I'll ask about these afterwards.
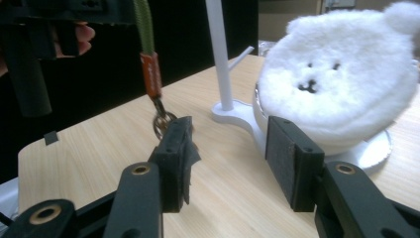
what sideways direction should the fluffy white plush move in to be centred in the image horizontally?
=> Left
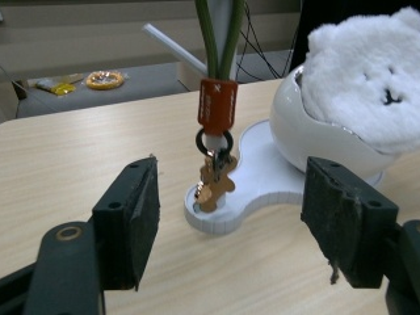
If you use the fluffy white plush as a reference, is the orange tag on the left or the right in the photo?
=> Left
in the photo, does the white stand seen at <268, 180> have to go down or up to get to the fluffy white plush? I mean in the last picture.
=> Up
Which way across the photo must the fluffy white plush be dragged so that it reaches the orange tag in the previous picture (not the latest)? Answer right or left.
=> Left
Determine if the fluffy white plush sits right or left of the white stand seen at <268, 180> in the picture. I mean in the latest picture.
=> Right
